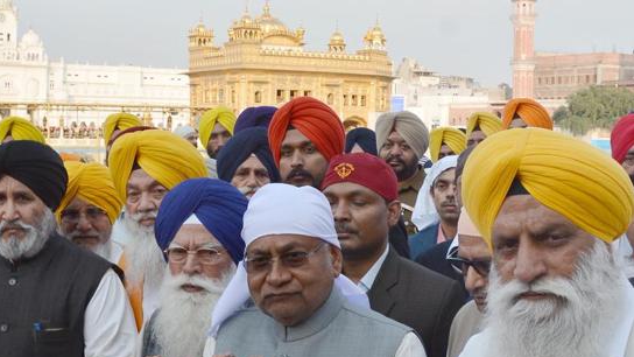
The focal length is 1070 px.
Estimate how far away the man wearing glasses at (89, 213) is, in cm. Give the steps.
Edges: (99, 163), (101, 256)
True size ~ 34.3 cm
Apparent size = sqrt((101 - 99)**2 + (256 - 163)**2) = 93 px
Depth = focal length * true size / apparent size = 1070 * 34.3 / 93 = 394.6 cm
